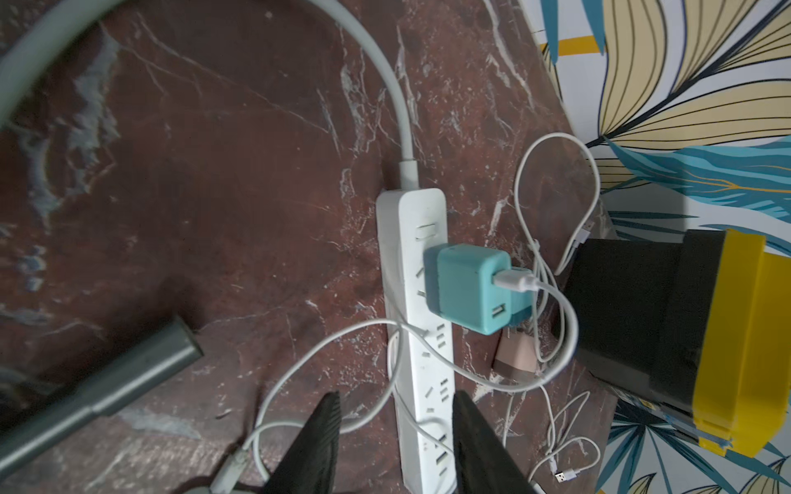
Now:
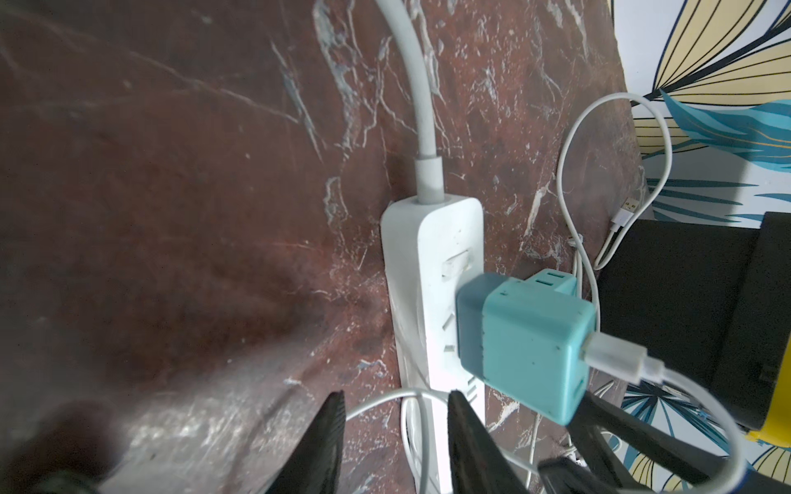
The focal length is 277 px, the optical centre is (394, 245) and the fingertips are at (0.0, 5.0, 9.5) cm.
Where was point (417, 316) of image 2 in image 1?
[398, 266]
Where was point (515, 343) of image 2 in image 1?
[455, 278]
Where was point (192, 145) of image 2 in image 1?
[270, 139]
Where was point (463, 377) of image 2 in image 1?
[433, 322]
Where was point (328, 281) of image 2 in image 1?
[339, 236]
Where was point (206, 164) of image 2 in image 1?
[276, 150]
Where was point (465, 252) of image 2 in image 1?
[432, 225]
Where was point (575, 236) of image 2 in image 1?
[530, 241]
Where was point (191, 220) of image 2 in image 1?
[263, 181]
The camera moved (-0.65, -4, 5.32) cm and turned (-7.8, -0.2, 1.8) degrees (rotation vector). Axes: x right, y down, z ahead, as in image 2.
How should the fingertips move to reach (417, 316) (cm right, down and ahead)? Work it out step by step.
Same point in image 1: (398, 266)
Lens distortion: small
With the camera's turn undone = (398, 266) rotated by (7.8, 0.2, -1.8) degrees = (399, 228)
Parallax in y = 228 - 316 = -88 px
Pixels from centre = 228 - 245 = -17 px
Depth = (focal length × move down - pixels from centre × move ahead) / parallax = (277 × (-4) - (-17) × 5.32) / (-88) = (-1108 - (-90.44)) / (-88) = -1017.56 / (-88) = 11.6 cm
Right of the camera ≈ 1.0 cm
Down from the camera ≈ 2.8 cm
Offset = (right, down, depth) - fingertips = (1.0, 2.8, 11.6) - (0.0, 5.0, 9.5) = (1.0, -2.2, 2.1) cm
Between the fingers? no
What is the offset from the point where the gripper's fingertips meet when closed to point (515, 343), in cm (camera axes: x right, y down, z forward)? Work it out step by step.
Same point in image 1: (455, 278)
Lens distortion: small
With the camera's turn undone = (455, 278) rotated by (7.8, 0.2, -1.8) degrees = (456, 238)
Parallax in y = 238 - 343 = -105 px
Pixels from centre = 238 - 245 = -7 px
Depth = (focal length × move down - pixels from centre × move ahead) / parallax = (277 × (-4) - (-7) × 5.32) / (-105) = (-1108 - (-37.24)) / (-105) = -1070.76 / (-105) = 10.2 cm
Right of the camera ≈ 4.5 cm
Down from the camera ≈ 3.4 cm
Offset = (right, down, depth) - fingertips = (4.5, 3.4, 10.2) - (0.0, 5.0, 9.5) = (4.5, -1.6, 0.7) cm
Between the fingers? maybe
